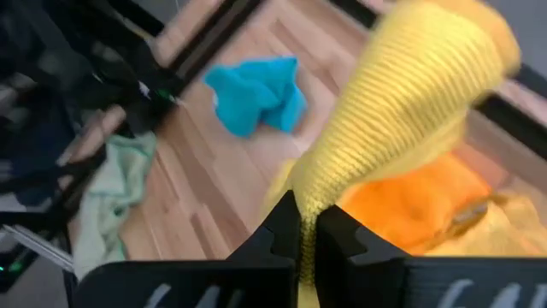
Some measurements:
| sensor-to-spot at 210,103 distance | 0.503 m |
| the spot at 40,249–the spot at 210,103 distance | 0.480 m |
| depth to the spot at 308,85 | 0.415 m |
| dist the spot at 262,173 to the spot at 308,85 | 0.148 m |
| distance camera to the spot at 252,131 | 0.439 m |
